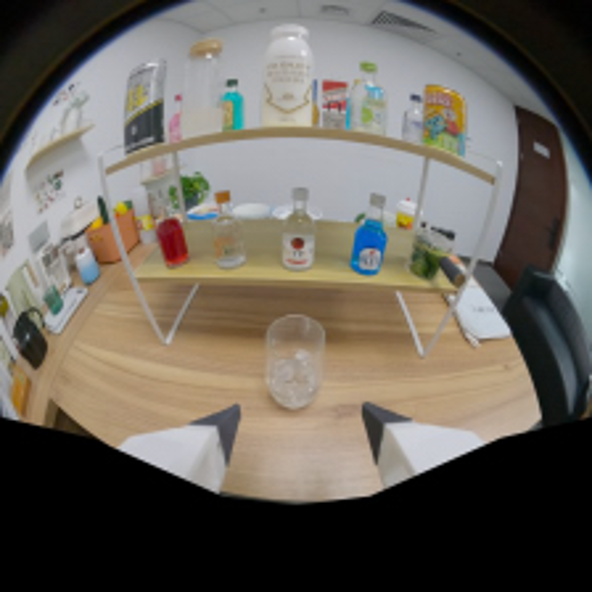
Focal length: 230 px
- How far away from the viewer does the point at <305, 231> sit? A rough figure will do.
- 25 centimetres
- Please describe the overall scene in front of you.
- A two-level shelf holding bottles, jars and packages stands on a wooden table in a room with white walls. A clear glass sits on the table in front of the shelf, between my two gripper fingers. A door and a dark chair are off to the right.
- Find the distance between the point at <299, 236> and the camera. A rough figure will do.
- 25 centimetres
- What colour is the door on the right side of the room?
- Dark reddish brown
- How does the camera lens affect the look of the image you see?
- It gives a wide fisheye view with curved lines and dark borders, and fine details look a little soft.
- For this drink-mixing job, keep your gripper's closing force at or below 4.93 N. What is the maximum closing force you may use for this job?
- 4.93 N
